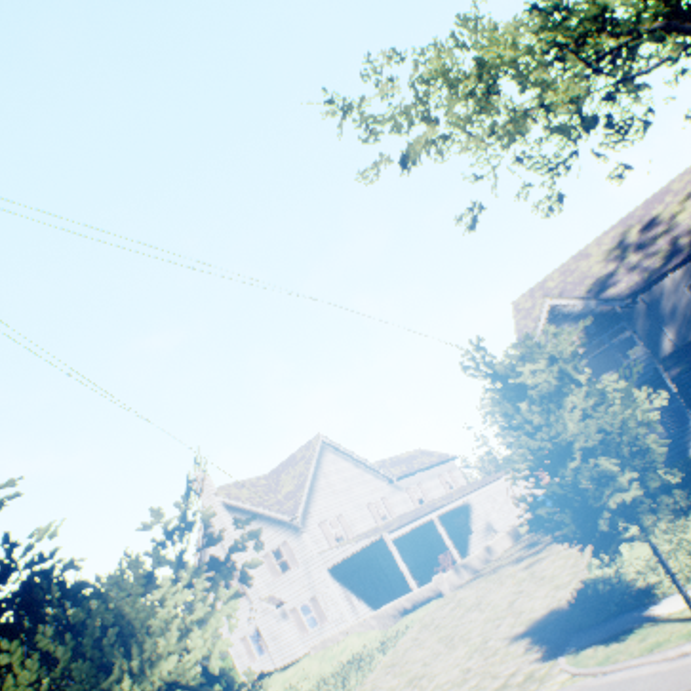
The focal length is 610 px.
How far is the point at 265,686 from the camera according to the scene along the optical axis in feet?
12.1

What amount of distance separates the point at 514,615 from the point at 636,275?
1657 cm

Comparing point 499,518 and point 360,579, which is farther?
point 499,518

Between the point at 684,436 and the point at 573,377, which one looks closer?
the point at 573,377

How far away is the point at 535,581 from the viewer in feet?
65.8

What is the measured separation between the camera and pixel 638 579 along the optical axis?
14.5 m

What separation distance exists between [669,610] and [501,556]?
20.1 metres

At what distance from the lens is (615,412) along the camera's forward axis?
33.5 ft

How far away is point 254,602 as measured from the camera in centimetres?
3447

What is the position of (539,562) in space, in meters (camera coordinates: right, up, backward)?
(7.53, -8.40, -22.26)

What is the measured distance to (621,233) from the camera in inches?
1207

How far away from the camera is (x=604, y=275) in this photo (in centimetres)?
2920

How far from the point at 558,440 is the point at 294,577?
87.0 feet

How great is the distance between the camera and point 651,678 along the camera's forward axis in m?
9.10

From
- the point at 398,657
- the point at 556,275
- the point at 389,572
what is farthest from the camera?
the point at 389,572

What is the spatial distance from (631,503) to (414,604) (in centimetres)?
2093

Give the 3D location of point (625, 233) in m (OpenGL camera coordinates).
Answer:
(13.81, 5.37, -30.37)

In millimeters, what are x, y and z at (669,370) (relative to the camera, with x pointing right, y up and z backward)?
(13535, -1087, -24884)

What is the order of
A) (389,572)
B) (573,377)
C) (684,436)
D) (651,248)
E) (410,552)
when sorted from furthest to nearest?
(410,552) → (389,572) → (651,248) → (684,436) → (573,377)

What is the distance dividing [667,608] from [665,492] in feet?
30.7

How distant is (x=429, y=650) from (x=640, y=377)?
46.9 feet

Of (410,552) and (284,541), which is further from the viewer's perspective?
(410,552)

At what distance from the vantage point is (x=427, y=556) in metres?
39.2
